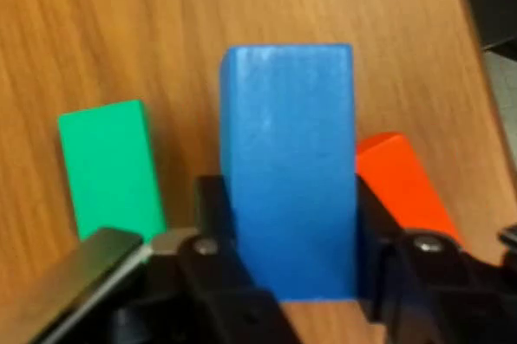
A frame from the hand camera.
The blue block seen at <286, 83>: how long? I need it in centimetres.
I'd say 6.1cm.
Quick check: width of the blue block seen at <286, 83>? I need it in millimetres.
Something like 32mm.
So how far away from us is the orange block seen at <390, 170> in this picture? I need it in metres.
Somewhere near 0.206m.
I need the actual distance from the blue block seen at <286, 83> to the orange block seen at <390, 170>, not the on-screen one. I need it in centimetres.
I get 7.0cm.
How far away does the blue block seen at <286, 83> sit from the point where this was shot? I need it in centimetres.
Close to 15.5cm.
